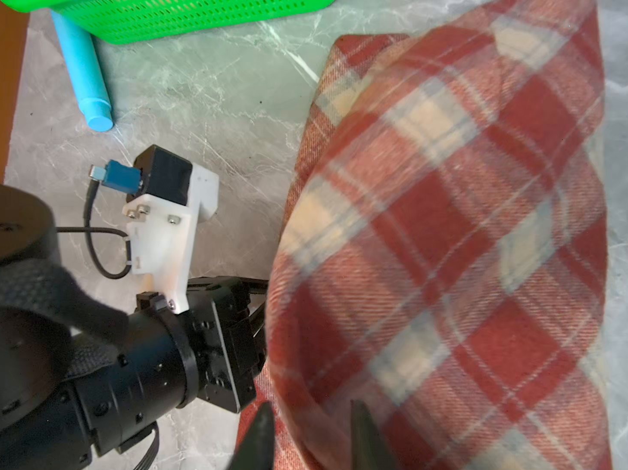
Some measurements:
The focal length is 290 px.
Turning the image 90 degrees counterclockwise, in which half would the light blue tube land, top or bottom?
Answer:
bottom
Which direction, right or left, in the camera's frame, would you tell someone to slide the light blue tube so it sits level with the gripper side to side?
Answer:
right
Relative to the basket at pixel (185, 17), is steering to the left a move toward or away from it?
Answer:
toward
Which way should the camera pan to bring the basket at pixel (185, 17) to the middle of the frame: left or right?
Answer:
left
